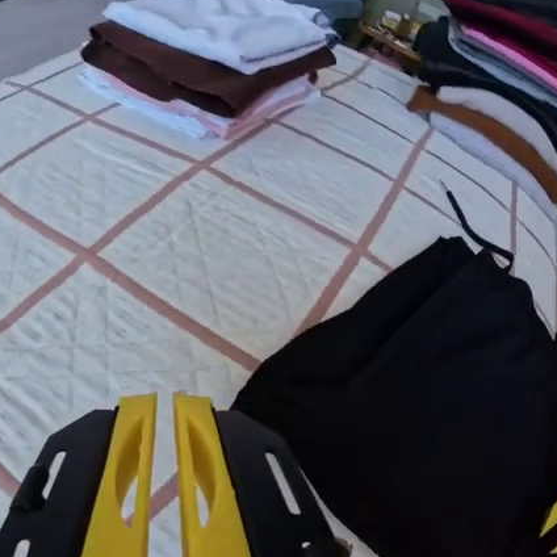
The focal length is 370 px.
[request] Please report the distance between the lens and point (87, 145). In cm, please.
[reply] 42.5cm
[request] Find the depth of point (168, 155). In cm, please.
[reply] 43.8cm
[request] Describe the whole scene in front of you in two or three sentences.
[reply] A white quilted cover with a grid of pinkish-brown lines is spread over what looks like a bed. Stacks of folded fabric in white, brown, pink, black and other colours sit toward the back and right, and a black garment with a dark cord lies nearer to me. My yellow and black gripper fingers are visible at the bottom.
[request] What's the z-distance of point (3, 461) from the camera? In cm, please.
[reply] 17.9cm
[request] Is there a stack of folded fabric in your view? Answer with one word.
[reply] Yes
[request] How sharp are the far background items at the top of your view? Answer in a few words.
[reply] Somewhat blurry and soft.
